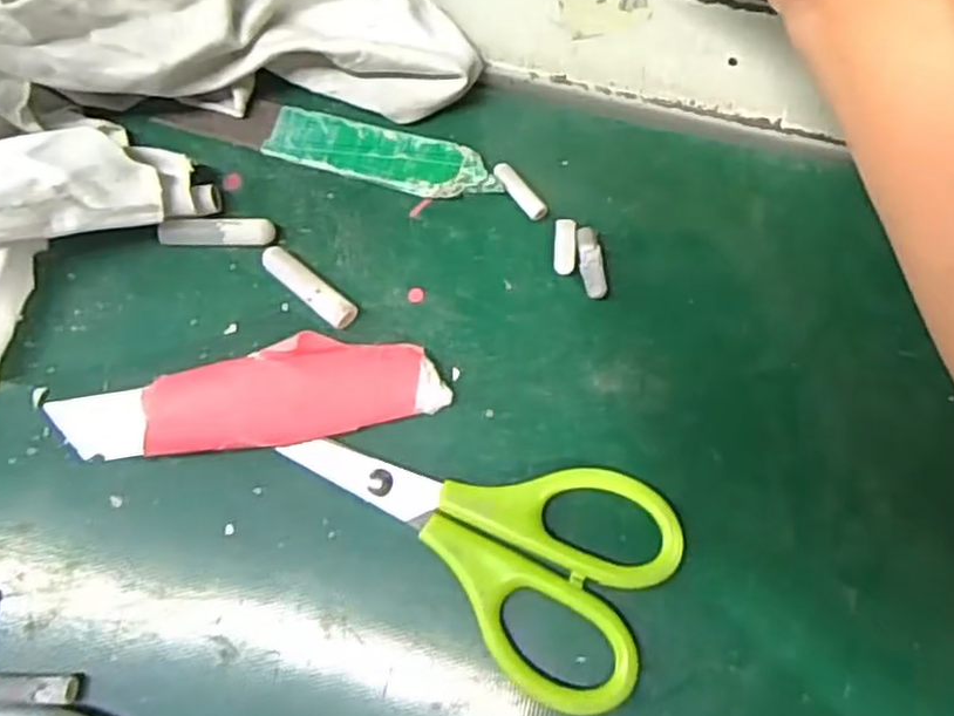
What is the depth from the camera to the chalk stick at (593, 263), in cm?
24.3
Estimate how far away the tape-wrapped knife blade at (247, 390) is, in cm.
22.3
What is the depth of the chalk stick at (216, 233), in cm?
24.6
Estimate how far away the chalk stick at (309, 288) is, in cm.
24.1
